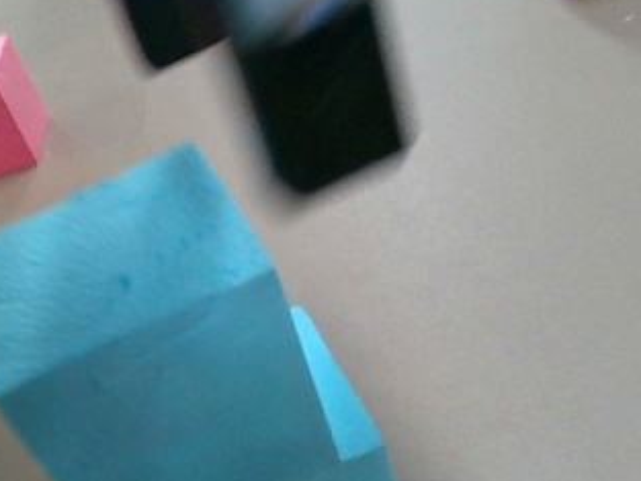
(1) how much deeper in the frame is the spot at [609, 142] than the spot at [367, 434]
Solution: The gap is 0.168 m.
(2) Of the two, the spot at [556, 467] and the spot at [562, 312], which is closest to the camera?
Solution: The spot at [556, 467] is the nearer one.
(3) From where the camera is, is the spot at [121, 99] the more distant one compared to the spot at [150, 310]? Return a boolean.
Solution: true
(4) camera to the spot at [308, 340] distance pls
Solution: Roughly 0.225 m from the viewpoint.
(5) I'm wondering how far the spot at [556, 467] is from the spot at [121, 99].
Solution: Estimated: 0.372 m.
